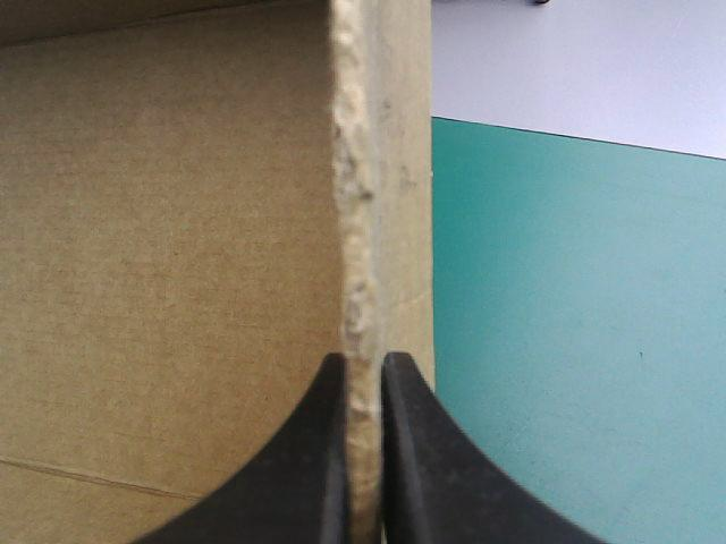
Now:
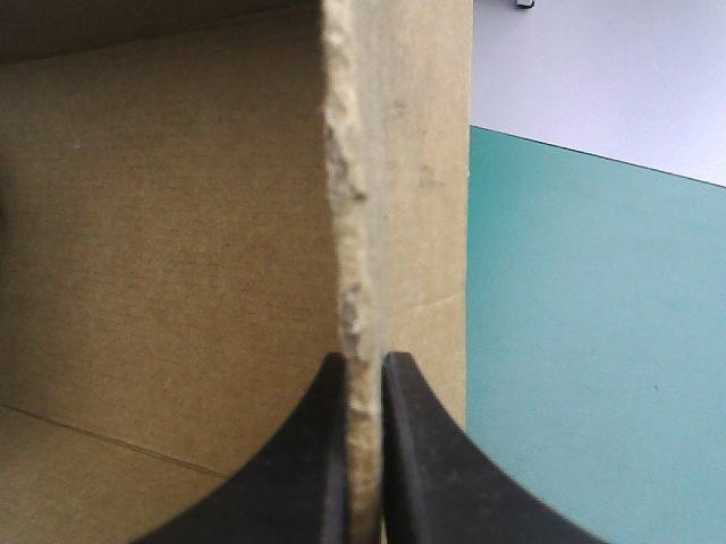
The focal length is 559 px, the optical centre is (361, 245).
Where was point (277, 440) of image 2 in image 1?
on the gripper
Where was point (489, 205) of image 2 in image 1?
[488, 198]
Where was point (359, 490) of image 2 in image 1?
moved
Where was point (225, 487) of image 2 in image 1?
on the gripper
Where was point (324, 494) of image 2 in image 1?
on the gripper
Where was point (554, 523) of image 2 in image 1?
on the gripper
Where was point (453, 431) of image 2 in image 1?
on the gripper
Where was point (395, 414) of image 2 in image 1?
on the gripper
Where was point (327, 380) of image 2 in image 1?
on the gripper
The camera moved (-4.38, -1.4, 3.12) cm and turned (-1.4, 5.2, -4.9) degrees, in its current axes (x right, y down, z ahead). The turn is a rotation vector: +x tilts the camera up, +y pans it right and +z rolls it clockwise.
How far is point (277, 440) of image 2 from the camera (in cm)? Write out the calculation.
Match in image 1: it moves with the camera, so can't triangulate
Estimated depth ≈ 8.4 cm
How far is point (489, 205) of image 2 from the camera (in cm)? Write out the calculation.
Match in image 1: (488, 198)
Lens distortion: small
Without the rotation = (488, 198) rotated by (1.4, -5.2, 4.9) degrees = (440, 194)
Shift in x = 440 − 489 = -49 px
Pixels from centre = 440 − 361 = 79 px
Depth = (focal length × move right − pixels from centre × move ahead) ÷ shift = (559 × (-4.38) − 79 × 3.12) ÷ (-49) = (-2448.42 − 246.48) ÷ (-49) = -2694.9 ÷ (-49) = 55.0 cm
